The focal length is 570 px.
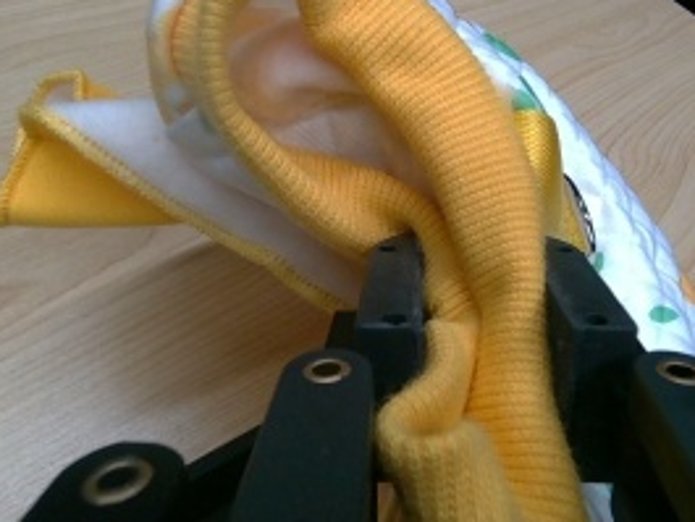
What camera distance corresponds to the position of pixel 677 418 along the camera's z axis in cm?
5.9

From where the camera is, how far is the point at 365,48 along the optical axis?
0.304 feet

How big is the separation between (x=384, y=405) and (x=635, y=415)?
32 millimetres

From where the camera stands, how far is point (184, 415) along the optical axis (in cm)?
18.4

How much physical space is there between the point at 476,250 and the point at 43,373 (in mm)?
154

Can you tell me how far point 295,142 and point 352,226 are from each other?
2.1 centimetres

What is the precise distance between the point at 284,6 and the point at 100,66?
199 millimetres

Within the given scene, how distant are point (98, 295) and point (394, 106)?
0.148m

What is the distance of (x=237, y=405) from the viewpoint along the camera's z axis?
0.187 metres

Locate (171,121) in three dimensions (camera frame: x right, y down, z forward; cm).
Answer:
(-3.2, -2.6, 10.9)

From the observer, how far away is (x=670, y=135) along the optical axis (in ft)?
0.940

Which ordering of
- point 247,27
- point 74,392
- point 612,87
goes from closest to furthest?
point 247,27
point 74,392
point 612,87

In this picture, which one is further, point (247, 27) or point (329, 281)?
point (329, 281)

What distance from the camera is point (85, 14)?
0.284 m

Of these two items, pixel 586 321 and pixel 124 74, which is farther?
pixel 124 74

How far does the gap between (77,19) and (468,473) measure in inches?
11.47

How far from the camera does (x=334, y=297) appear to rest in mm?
132

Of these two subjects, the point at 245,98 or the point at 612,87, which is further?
the point at 612,87

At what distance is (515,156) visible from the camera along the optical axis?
91 mm

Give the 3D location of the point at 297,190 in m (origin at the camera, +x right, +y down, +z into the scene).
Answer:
(-0.009, -0.013, 0.102)

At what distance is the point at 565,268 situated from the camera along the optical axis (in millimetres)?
88

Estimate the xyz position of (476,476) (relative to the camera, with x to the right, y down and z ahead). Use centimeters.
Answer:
(1.5, 2.5, 6.6)

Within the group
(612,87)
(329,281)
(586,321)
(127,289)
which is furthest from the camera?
(612,87)
